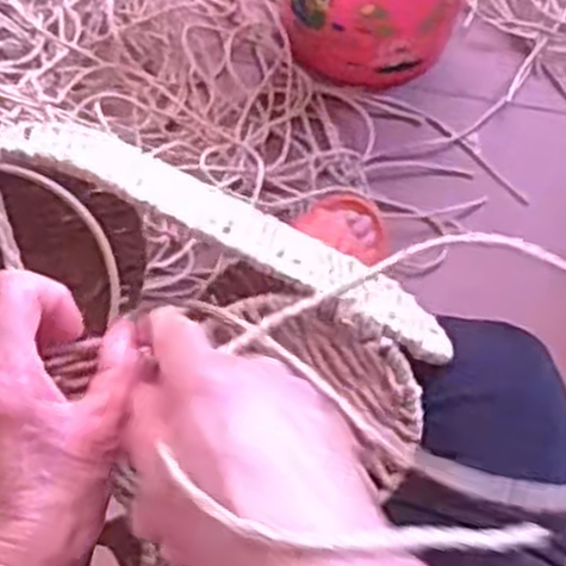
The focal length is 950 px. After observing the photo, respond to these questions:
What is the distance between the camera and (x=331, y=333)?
409mm

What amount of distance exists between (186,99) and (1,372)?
66.8 cm

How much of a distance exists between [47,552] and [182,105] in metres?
0.688

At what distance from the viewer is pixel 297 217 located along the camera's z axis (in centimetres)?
89.4

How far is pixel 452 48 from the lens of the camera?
1.080 meters

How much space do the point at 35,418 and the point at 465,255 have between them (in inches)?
25.70

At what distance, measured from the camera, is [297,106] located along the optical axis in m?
0.985

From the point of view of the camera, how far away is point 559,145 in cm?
100.7

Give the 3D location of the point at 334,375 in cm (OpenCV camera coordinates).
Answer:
(2.2, 4.1, 41.3)

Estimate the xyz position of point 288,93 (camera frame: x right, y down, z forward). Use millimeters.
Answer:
(5, -197, 991)

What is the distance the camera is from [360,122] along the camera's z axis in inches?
38.97

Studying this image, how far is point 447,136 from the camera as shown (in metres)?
0.998

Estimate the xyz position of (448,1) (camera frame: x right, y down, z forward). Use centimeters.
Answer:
(16.0, -27.2, 93.3)

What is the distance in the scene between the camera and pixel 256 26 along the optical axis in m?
1.049

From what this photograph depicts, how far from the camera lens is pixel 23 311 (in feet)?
1.205

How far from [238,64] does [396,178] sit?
0.218 metres

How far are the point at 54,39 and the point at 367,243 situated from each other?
1.278 ft
